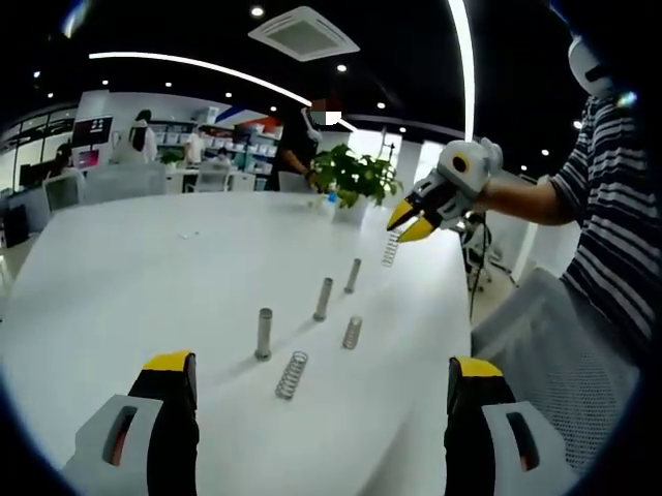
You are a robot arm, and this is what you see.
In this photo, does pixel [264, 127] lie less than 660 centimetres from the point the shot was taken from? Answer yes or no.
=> Yes
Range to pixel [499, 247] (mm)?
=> I'd say 3751 millimetres.
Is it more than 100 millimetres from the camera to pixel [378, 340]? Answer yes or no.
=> Yes
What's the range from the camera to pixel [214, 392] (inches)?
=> Pixel [214, 392] sits about 5.6 inches away.
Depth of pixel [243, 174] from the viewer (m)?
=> Somewhere near 2.901 metres.
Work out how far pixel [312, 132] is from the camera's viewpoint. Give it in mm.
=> Roughly 1460 millimetres.
